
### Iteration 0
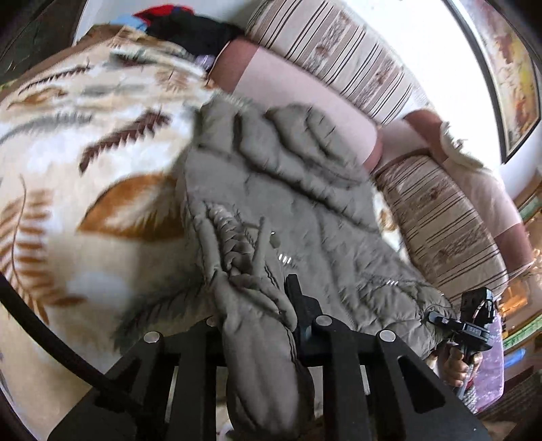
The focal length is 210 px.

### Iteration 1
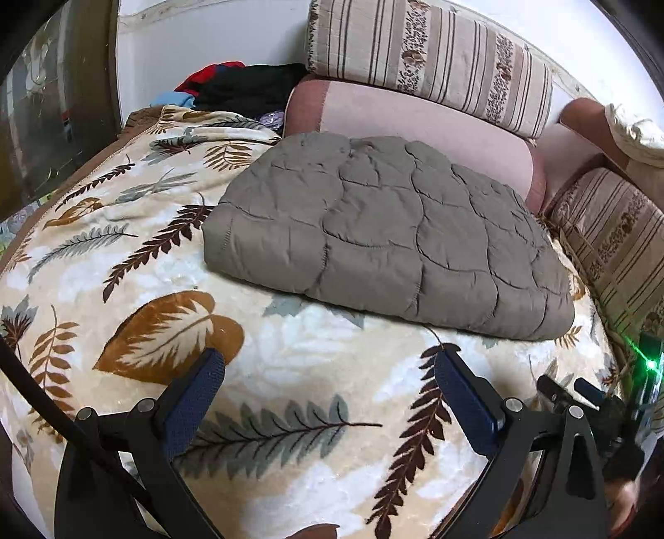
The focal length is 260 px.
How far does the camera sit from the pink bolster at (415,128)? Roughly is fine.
21 inches
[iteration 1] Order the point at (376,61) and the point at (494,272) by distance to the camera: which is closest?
the point at (494,272)
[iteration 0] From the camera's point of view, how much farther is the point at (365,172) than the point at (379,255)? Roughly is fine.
4 inches
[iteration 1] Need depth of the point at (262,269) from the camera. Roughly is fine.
10 inches
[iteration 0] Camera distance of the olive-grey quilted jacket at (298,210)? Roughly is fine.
14 inches
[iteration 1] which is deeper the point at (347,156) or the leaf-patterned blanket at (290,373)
the point at (347,156)
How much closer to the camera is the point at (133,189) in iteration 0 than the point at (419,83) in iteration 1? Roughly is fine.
10 inches
